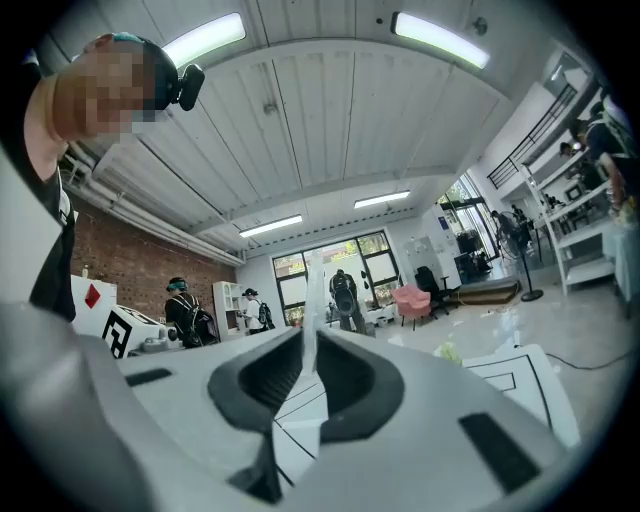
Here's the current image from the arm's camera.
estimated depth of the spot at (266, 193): 7.6 ft
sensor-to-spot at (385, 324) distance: 10.4 ft
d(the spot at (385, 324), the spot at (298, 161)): 12.1 ft
